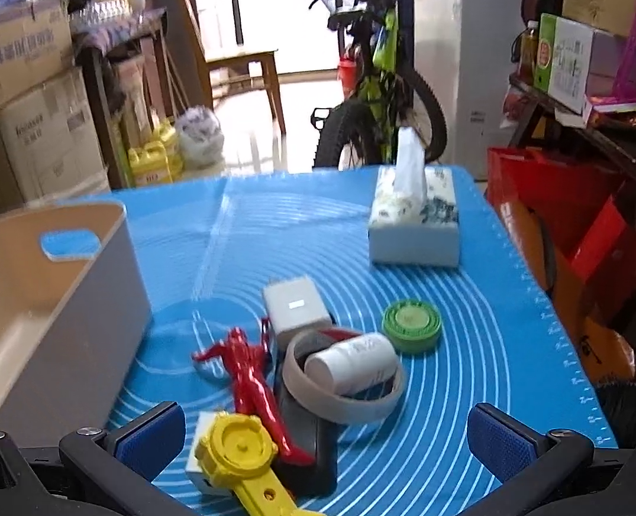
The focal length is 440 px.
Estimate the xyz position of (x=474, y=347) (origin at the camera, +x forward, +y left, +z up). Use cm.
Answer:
(35.1, -13.2, -7.3)

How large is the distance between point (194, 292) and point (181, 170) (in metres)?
1.497

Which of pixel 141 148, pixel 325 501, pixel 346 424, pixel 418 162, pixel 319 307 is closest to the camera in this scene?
pixel 325 501

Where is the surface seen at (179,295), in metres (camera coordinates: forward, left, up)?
(0.440, 0.143, -0.036)

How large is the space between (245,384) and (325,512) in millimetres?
107

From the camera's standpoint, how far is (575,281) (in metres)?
0.702

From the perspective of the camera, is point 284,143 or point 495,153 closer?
point 495,153

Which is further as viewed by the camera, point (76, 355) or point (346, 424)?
point (346, 424)

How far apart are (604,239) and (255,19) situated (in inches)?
112.78

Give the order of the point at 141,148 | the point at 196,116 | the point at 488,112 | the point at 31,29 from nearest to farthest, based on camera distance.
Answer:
the point at 31,29 < the point at 488,112 < the point at 141,148 < the point at 196,116

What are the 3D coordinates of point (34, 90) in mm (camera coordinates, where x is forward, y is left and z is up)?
(907, 723, 448)

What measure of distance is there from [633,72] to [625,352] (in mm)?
574

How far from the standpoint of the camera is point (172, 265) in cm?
48.7

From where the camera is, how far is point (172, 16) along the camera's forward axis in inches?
69.62

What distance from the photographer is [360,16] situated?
0.841m

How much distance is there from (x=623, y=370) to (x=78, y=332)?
0.776m

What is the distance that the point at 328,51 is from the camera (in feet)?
9.995

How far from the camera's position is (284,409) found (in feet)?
0.955

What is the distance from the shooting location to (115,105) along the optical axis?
1357mm

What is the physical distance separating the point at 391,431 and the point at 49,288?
38.1 centimetres

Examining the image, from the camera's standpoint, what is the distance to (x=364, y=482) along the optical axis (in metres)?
0.263

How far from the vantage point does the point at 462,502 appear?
242 mm

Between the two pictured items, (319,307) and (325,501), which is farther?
(319,307)
